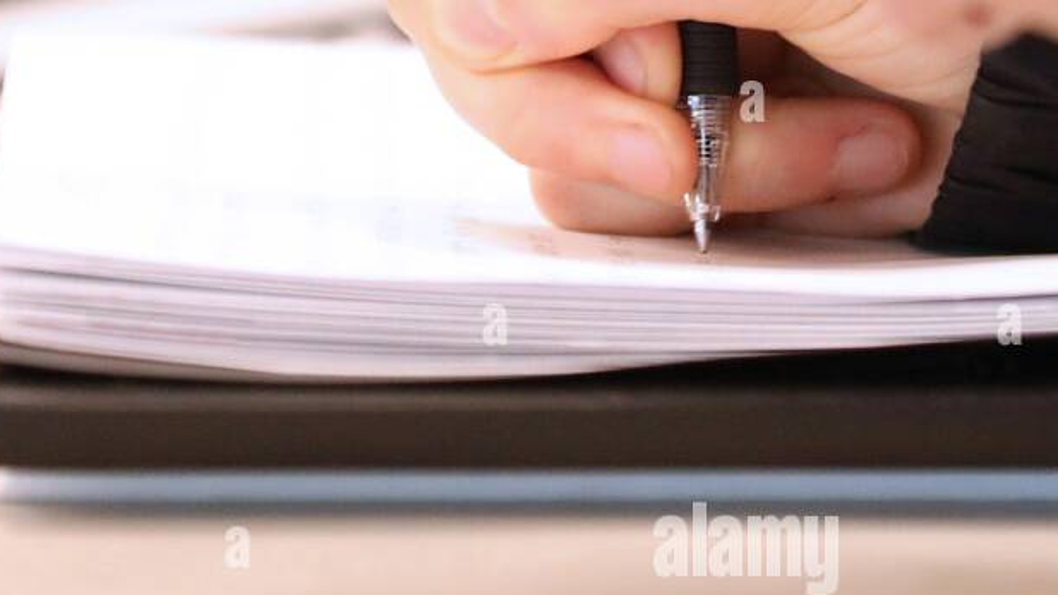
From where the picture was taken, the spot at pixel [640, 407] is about 43 centimeters away.
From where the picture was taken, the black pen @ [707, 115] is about 48 centimeters away.
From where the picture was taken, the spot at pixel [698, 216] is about 49 centimeters away.
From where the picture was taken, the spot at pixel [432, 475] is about 44 centimeters away.
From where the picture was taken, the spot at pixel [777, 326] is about 43 centimeters away.
